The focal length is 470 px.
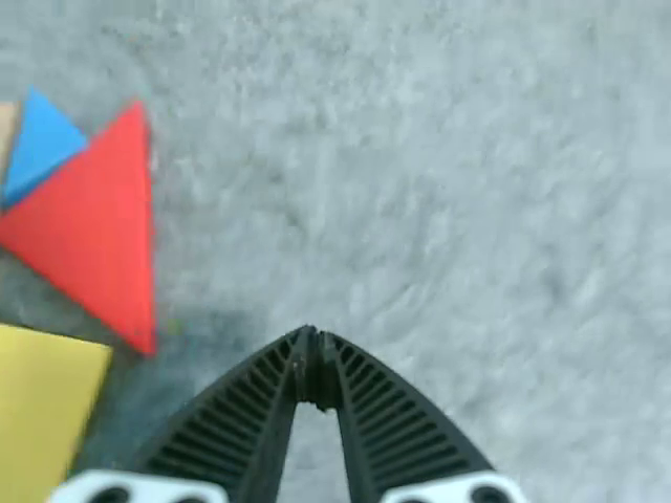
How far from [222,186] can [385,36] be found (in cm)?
10.5

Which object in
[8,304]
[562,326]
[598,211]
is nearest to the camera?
[8,304]

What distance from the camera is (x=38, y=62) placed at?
18.6cm

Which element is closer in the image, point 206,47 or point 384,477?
point 384,477

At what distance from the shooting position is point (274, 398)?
0.320ft

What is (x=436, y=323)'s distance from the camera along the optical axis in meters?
0.17

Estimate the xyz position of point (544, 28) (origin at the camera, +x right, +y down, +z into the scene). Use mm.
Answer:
(96, -110, 233)

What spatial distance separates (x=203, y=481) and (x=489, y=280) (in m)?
0.13

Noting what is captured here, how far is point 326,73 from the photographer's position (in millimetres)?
203

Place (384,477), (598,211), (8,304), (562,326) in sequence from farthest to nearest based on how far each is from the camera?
1. (598,211)
2. (562,326)
3. (8,304)
4. (384,477)

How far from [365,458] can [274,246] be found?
100 millimetres

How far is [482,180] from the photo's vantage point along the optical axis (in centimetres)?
19.5

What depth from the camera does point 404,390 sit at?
3.91 inches

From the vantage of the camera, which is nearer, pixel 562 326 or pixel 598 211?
pixel 562 326

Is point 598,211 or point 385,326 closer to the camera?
point 385,326

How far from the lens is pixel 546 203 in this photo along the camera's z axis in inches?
7.68

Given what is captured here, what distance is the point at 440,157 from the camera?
0.20 m

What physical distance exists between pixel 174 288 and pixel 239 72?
3.76 inches

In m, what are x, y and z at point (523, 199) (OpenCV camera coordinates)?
(0.072, -0.021, 0.194)

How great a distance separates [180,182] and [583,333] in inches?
6.27

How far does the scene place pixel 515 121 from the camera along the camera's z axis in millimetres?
209

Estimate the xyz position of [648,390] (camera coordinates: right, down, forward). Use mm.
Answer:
(109, 50, 171)

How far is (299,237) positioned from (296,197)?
0.054 feet
